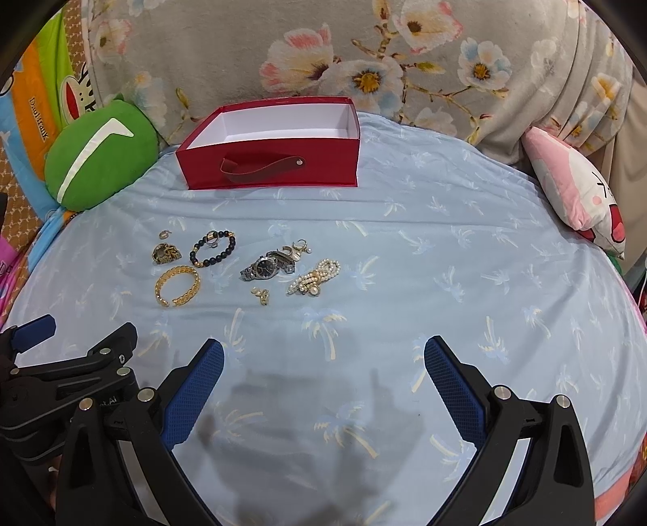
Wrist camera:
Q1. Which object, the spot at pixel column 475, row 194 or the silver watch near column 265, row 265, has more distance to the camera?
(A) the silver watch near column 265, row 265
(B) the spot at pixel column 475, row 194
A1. B

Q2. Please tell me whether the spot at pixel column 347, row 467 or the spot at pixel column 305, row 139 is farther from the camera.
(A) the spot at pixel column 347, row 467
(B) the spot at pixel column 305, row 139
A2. B

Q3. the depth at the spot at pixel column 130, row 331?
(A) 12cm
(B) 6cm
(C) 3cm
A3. A

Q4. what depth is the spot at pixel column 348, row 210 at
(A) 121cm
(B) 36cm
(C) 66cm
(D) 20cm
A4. B

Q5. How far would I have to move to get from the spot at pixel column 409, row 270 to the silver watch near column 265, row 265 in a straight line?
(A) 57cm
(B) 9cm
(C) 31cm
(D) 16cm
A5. D

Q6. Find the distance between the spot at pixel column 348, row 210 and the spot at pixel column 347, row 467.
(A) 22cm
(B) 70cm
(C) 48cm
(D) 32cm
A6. D

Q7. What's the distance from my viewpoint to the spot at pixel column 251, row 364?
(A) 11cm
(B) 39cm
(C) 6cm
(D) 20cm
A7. D

